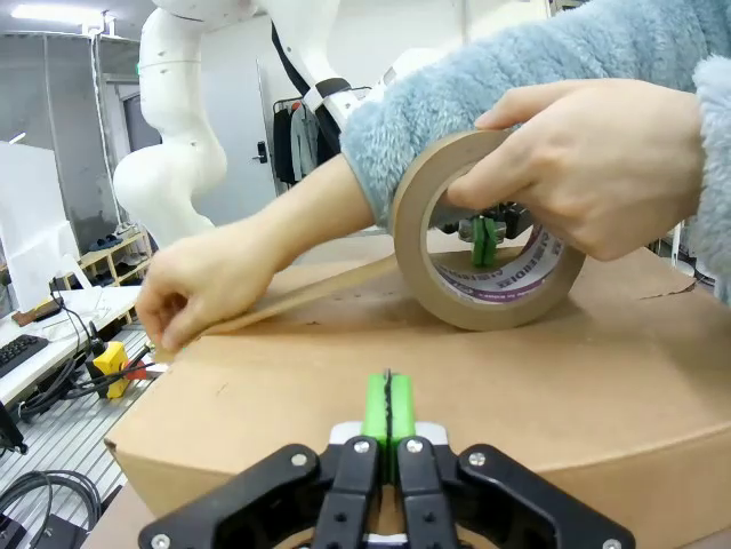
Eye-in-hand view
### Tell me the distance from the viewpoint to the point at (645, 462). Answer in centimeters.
Around 11.9 cm.

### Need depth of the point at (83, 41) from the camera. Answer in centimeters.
Close to 241.1 cm.

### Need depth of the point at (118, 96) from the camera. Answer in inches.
Around 154.4 in.

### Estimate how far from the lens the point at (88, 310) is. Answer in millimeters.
Around 872 mm.

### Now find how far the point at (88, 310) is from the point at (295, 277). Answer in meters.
0.844 m or so.

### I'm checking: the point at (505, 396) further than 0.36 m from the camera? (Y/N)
N

